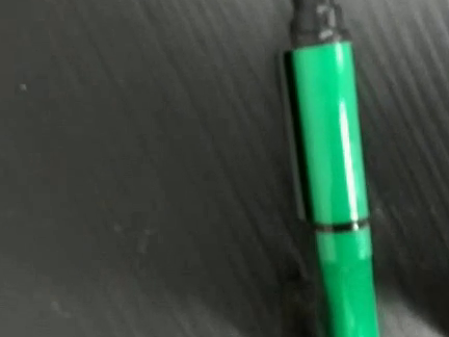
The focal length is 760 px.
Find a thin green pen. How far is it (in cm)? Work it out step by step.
Position in the image: (339, 160)
Edge pixels: (297, 199), (367, 192)
Apparent size = √((367 − 297)² + (199 − 192)²) = 70 px
Actual size ≈ 1.4 cm
Distance from the camera = focal length × actual size ÷ apparent size = 760 × 1.4 ÷ 70 = 15.2 cm
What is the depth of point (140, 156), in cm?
16.1
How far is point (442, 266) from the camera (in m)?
0.17
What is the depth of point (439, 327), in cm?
17.0
